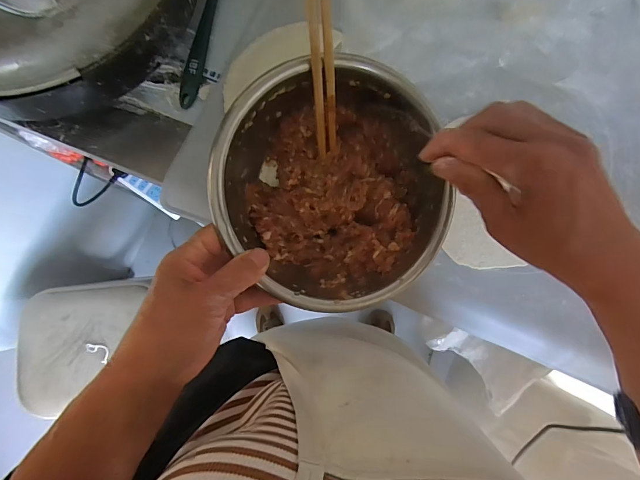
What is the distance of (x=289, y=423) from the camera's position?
0.749 ft

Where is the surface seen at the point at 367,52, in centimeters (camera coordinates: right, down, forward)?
(5.0, -20.0, 38.6)

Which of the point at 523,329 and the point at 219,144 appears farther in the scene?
the point at 523,329

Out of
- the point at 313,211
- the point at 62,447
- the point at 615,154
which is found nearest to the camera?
the point at 62,447

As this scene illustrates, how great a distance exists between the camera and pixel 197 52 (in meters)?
0.452

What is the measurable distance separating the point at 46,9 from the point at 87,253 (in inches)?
36.98

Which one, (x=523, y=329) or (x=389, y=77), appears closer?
(x=389, y=77)

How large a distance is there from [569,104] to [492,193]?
0.326 m

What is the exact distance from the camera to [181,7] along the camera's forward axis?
0.392m

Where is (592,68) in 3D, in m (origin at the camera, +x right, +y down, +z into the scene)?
(0.304, -0.191, 0.401)

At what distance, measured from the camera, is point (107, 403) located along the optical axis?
0.230 metres

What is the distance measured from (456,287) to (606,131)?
27.9cm

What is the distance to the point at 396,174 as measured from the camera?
1.159 feet

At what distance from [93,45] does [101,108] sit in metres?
0.104

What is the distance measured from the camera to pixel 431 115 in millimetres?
293

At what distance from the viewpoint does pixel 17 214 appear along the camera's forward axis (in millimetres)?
804

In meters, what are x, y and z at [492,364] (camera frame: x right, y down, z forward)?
(0.347, 0.251, 0.736)

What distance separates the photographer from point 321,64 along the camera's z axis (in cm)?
26.6

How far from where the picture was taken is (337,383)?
0.969 feet

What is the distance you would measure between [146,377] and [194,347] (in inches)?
1.23

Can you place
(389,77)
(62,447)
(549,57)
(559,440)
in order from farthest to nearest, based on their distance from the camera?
(559,440)
(549,57)
(389,77)
(62,447)

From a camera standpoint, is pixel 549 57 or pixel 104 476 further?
pixel 549 57
